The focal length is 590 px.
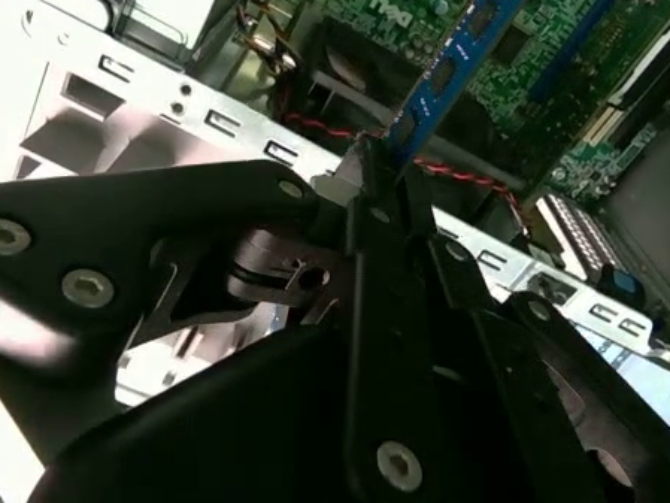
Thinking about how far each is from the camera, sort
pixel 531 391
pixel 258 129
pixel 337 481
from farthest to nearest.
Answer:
1. pixel 258 129
2. pixel 531 391
3. pixel 337 481

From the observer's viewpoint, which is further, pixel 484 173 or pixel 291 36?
pixel 291 36

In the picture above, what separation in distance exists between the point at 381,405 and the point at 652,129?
0.351 m

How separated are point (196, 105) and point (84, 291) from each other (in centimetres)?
13.4

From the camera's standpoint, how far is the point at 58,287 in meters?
0.071

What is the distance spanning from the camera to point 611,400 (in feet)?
0.334

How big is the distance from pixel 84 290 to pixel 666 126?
36.8cm

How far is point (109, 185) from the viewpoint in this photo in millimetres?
89

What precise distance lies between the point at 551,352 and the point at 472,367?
26 millimetres

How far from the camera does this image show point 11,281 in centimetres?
6.8

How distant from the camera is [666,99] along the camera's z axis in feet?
1.117

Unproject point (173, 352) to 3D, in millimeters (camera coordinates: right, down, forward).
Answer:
(-122, 76, 452)

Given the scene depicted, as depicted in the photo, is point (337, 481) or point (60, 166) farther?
point (60, 166)

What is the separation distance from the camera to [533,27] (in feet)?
1.064

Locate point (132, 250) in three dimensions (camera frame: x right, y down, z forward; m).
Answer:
(-0.028, 0.000, 0.081)

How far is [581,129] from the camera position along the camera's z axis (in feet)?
0.926

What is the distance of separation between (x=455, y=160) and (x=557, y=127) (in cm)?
11.6

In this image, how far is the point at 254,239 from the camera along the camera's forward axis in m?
0.105

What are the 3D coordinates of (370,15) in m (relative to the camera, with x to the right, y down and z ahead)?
(0.020, -0.132, 0.323)

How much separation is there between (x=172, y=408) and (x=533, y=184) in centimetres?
27.1

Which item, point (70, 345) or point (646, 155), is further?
point (646, 155)

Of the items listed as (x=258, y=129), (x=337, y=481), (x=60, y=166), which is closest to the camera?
(x=337, y=481)

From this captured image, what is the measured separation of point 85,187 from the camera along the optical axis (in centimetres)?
8.7
